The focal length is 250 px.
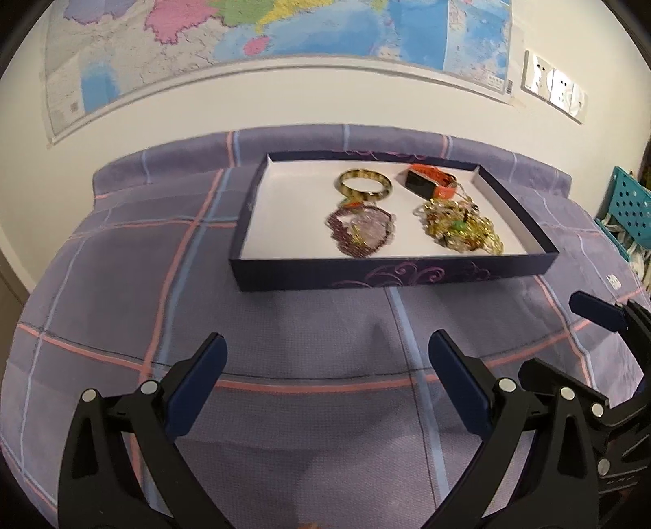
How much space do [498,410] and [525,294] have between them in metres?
0.179

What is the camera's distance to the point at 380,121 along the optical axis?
33.7 centimetres

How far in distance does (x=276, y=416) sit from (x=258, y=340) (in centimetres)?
5.0

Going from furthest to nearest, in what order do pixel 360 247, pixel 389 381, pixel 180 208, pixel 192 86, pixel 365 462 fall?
pixel 192 86, pixel 180 208, pixel 360 247, pixel 389 381, pixel 365 462

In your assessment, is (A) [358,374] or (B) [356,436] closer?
(B) [356,436]

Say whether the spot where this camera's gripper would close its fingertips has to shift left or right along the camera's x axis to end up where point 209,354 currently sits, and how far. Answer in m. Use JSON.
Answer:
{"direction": "left", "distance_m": 0.046}

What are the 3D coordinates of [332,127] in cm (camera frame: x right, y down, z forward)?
(0.8, -19.9, 33.1)

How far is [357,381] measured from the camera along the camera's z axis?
131 millimetres

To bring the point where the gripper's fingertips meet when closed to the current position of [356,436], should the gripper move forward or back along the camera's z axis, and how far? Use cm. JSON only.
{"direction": "back", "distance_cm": 2.3}

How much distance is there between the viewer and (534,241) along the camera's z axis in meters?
0.204

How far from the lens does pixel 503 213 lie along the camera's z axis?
0.255m

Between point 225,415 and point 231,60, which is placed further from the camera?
point 231,60

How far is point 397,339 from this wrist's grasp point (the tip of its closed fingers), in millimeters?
51

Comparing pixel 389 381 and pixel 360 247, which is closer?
pixel 389 381

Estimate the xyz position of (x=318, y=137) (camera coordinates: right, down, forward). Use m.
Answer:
(-0.012, -0.182, 0.331)

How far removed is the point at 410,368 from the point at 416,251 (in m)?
0.104

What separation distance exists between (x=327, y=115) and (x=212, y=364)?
35.9 cm

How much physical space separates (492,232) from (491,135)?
27.2 cm

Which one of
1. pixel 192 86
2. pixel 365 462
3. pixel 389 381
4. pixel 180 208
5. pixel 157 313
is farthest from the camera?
pixel 192 86

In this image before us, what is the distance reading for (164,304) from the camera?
15.7 cm

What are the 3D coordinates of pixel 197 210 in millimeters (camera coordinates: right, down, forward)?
(-139, -56, 239)

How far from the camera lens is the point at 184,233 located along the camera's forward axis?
0.211 m

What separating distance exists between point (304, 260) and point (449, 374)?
0.343 feet

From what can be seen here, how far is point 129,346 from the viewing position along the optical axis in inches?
5.08

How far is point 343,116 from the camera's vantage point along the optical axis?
330mm

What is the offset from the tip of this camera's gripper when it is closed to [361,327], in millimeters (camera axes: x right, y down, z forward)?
(22, 6, 26)

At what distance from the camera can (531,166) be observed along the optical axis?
0.358 metres
